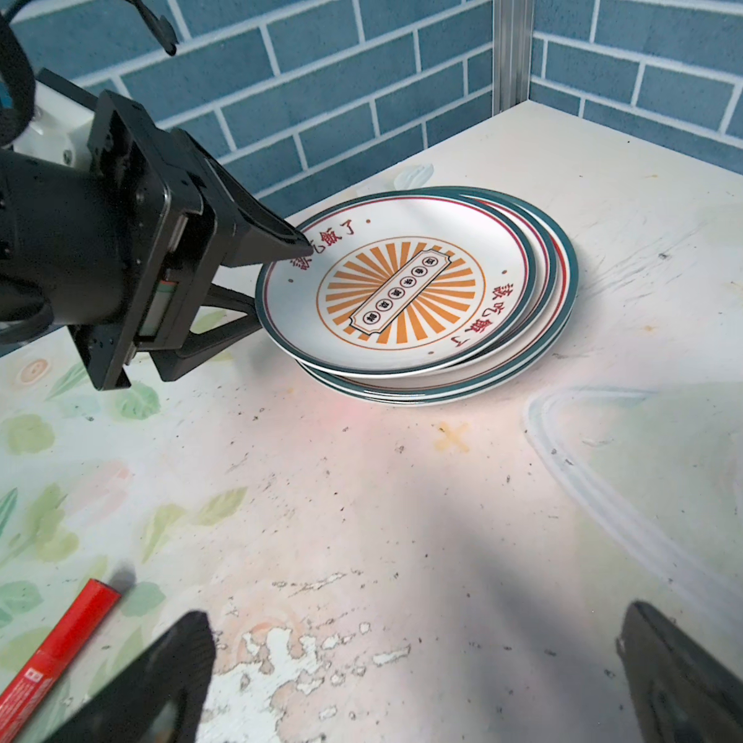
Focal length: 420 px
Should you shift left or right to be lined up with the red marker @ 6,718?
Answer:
left
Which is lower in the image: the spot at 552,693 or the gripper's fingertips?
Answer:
the spot at 552,693
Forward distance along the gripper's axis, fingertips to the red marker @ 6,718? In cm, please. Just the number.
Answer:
4.2
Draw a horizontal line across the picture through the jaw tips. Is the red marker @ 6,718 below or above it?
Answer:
below
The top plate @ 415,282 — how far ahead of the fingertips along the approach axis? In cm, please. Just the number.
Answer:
22.5
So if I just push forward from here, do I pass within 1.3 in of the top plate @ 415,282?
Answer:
yes
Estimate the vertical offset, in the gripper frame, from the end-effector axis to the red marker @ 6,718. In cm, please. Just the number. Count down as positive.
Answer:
11.3
